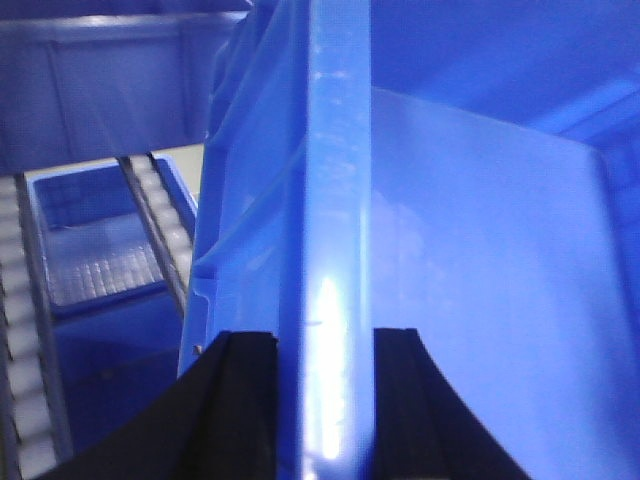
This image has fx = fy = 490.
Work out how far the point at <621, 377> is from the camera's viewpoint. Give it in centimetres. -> about 34 centimetres
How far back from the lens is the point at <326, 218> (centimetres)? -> about 11 centimetres
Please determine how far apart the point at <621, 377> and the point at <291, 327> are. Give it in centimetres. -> about 34 centimetres
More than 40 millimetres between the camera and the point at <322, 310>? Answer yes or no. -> yes
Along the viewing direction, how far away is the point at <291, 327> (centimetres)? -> about 10 centimetres
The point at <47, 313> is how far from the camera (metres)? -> about 0.43 metres
